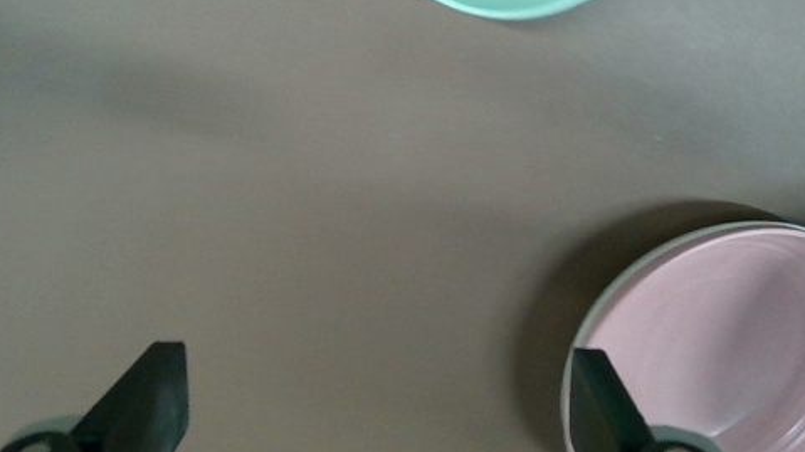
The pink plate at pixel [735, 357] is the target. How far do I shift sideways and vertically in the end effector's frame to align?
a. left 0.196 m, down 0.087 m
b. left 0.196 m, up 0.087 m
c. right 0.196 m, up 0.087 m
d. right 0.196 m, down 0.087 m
d.
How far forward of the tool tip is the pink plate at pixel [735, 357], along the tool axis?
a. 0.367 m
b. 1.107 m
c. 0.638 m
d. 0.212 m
d.
